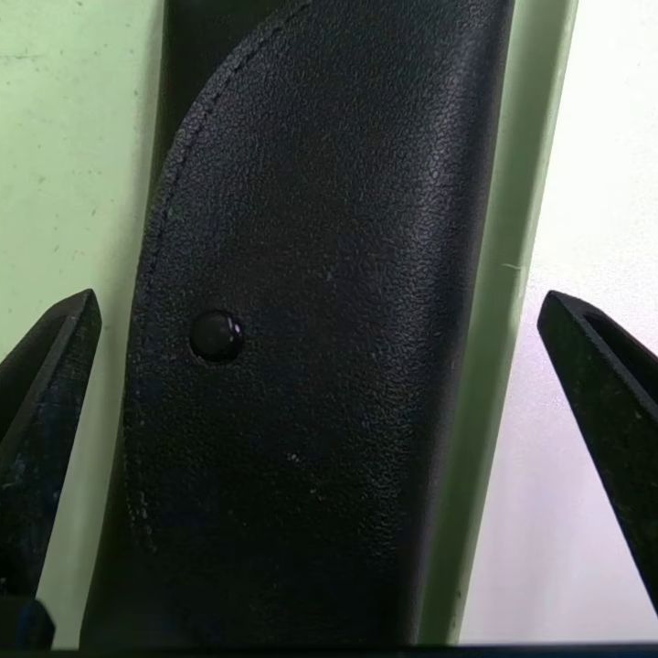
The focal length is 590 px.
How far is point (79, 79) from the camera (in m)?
0.134
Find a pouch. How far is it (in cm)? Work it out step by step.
Pixel: (297, 366)
Endpoints: (134, 301), (462, 346)
Apparent span = √((462 − 134)² + (346 − 301)²) = 331 px
Physical span ≈ 6.3 cm
Distance = focal length × physical span / apparent span = 590 × 6.3 / 331 = 11.2 cm
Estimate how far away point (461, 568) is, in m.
0.140
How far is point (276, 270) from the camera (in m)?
0.106
